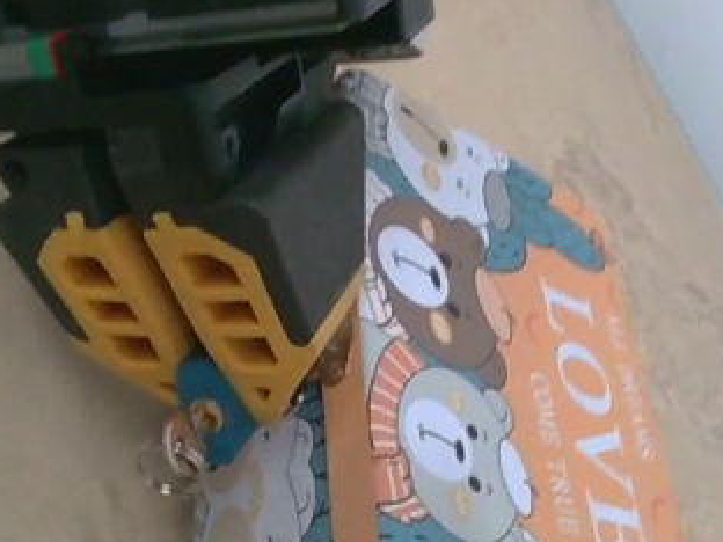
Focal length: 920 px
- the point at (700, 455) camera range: 44.7 centimeters
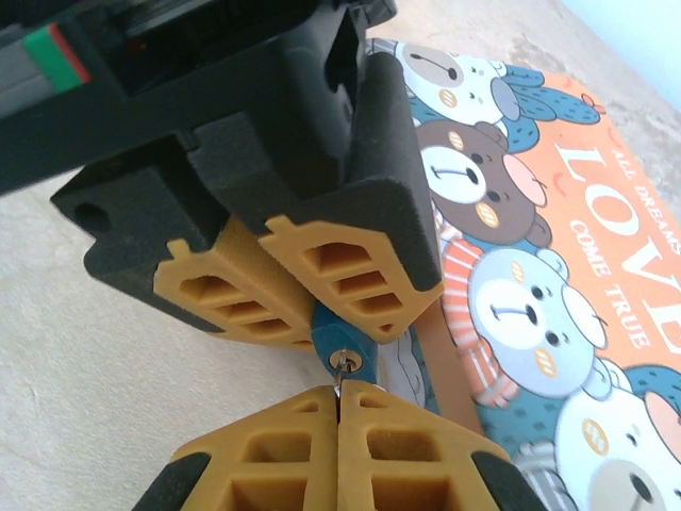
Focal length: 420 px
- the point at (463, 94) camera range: 15.8 centimeters
